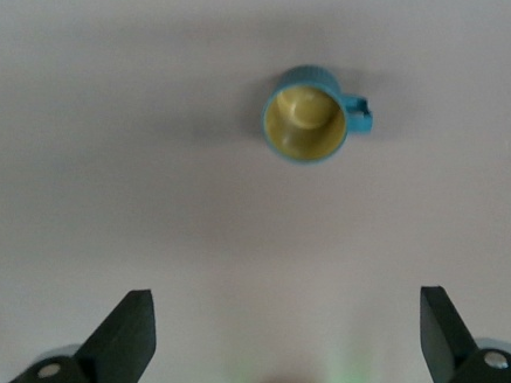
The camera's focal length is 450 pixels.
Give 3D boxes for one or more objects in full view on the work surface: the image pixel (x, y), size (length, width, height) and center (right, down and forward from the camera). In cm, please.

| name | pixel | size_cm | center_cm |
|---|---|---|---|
| blue mug | [308, 117] | [10.1, 9.8, 5.7] | [6.1, -8.3, 48.5] |

